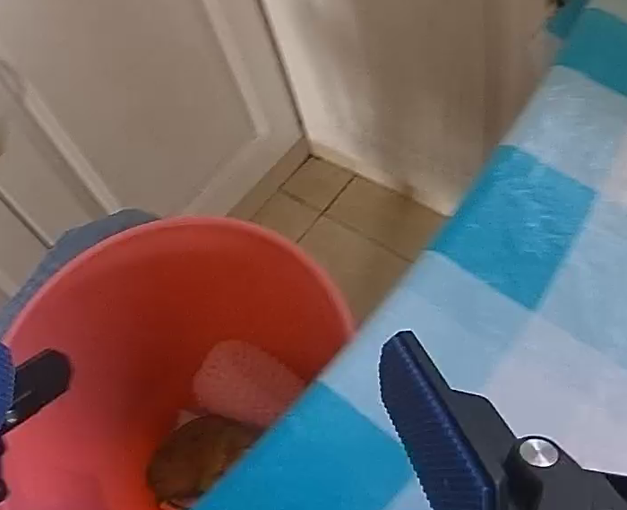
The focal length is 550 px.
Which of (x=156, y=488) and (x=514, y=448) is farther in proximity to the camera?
(x=156, y=488)

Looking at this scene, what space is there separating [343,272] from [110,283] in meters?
0.556

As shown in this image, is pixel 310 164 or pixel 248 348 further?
pixel 310 164

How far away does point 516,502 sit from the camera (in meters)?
0.075

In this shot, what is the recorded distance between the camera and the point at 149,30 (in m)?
0.569

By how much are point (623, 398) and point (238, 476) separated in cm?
11.8

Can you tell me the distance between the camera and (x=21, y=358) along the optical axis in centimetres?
29.2

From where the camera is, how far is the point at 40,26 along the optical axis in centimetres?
46.2

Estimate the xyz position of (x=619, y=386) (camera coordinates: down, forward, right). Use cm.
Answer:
(4.1, 14.8, 9.5)

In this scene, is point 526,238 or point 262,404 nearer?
point 526,238

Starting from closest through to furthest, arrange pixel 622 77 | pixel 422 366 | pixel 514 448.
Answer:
pixel 514 448 → pixel 422 366 → pixel 622 77

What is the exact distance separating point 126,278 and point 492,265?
0.235 m

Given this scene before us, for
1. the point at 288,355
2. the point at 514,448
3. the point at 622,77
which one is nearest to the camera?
the point at 514,448

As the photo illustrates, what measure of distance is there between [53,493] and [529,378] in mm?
278

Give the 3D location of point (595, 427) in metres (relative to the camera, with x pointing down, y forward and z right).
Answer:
(0.052, 0.144, 0.085)

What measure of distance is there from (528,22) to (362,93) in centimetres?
28.9

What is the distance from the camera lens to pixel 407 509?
14.2 cm

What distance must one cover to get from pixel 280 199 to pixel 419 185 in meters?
0.269

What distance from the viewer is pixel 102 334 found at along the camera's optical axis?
1.138ft

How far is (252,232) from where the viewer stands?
0.989 feet

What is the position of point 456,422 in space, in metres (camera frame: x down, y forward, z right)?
(0.028, 0.088, 0.025)

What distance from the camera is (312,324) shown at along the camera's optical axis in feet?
1.045

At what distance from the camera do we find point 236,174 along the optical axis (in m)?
0.812
